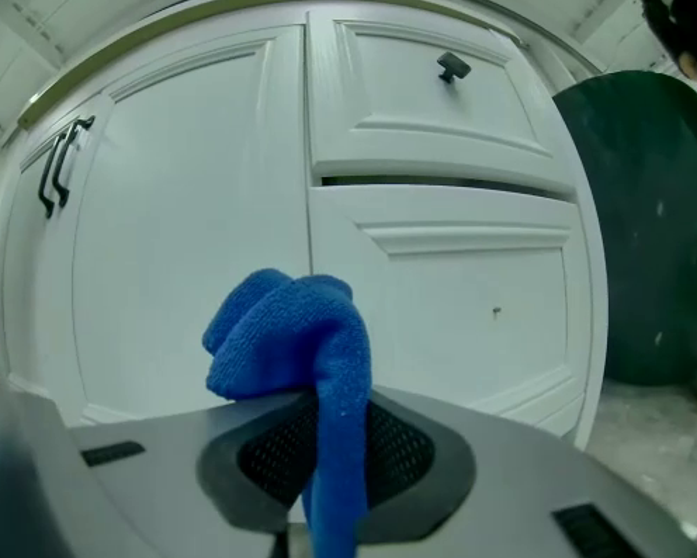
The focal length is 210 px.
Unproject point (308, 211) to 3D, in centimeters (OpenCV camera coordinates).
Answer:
(-2.7, -4.6, 13.8)

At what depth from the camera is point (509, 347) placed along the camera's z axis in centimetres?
15.1

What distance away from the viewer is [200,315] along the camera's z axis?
0.417ft

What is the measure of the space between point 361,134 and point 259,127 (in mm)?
81

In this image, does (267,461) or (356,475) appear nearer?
(267,461)

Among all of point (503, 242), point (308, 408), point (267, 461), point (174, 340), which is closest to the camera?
point (267, 461)

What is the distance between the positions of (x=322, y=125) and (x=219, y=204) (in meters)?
0.096

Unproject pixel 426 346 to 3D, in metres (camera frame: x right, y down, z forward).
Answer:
(0.055, 0.048, 0.141)

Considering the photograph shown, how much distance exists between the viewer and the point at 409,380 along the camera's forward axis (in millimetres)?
139

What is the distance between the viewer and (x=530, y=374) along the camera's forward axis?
155mm

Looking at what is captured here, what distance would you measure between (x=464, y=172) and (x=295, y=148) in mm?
134

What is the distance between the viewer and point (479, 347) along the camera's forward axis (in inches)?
5.80

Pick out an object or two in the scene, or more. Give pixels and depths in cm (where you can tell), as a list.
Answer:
- white cabinet door (196, 249): 13.0 cm
- dark bin (658, 222)
- blue cloth (291, 347): 8.5 cm

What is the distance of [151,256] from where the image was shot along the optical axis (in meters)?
0.126

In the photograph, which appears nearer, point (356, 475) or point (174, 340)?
point (356, 475)

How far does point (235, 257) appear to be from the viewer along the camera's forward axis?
13.2 cm

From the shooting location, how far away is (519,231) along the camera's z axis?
155mm

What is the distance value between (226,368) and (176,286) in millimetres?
96
